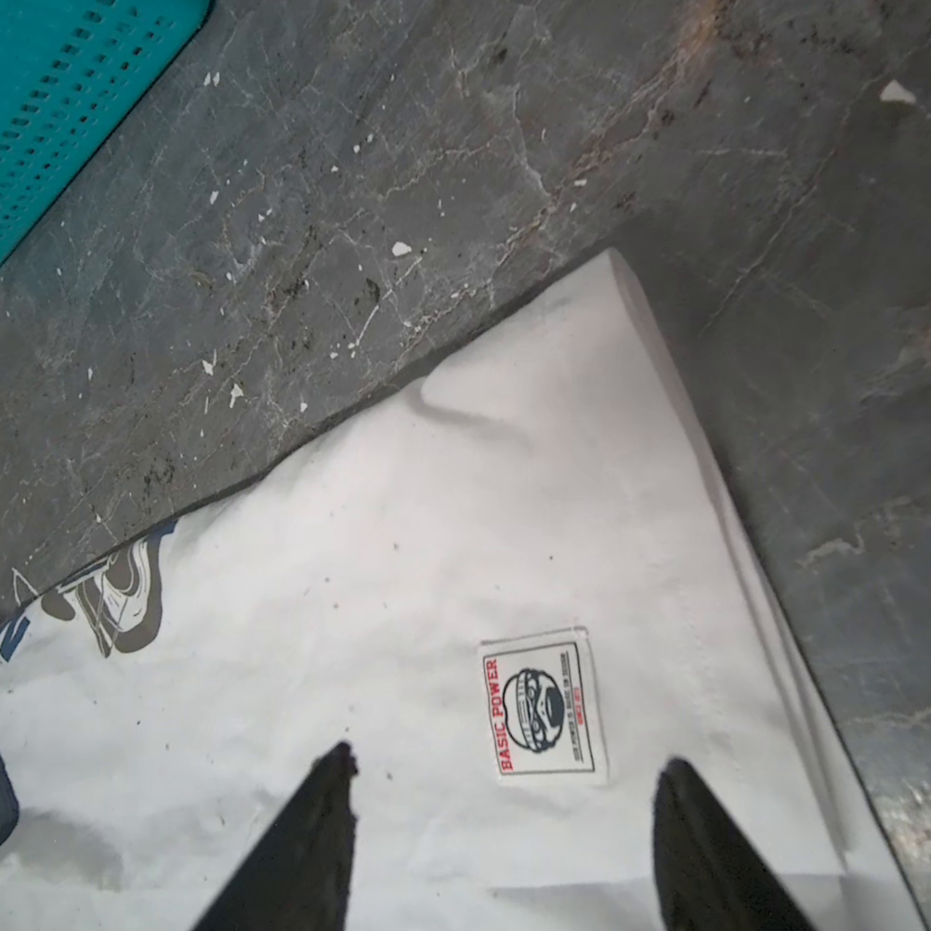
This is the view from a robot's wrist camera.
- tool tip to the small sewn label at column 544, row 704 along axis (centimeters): 8.0
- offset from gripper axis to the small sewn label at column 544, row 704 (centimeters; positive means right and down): [+0.8, +7.6]
